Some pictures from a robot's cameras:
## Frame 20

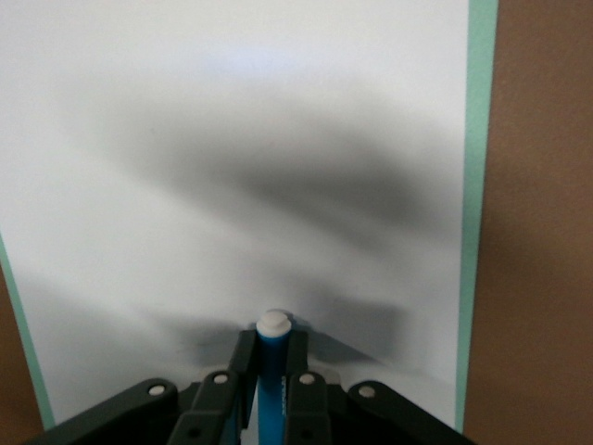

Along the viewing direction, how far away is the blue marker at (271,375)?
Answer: 16 cm
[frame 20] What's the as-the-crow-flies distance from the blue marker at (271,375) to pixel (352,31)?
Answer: 14 cm
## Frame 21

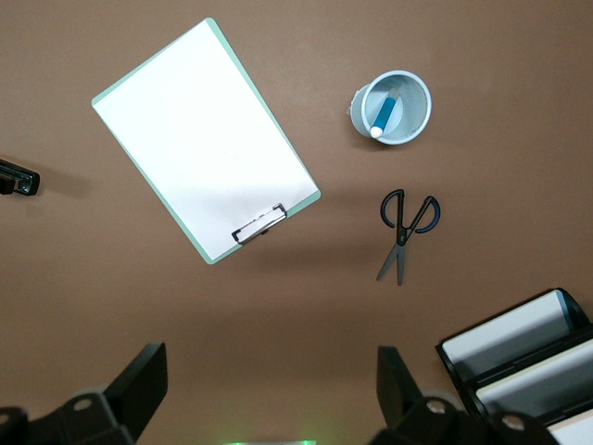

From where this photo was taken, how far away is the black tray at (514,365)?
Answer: 53 cm
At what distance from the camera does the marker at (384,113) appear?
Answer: 47 cm
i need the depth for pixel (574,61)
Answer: 53 cm
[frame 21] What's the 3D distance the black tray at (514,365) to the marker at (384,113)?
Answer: 42 cm
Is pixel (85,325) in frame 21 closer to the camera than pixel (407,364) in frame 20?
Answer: No
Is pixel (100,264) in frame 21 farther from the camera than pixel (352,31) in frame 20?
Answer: Yes
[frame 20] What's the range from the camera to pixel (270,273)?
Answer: 16 cm
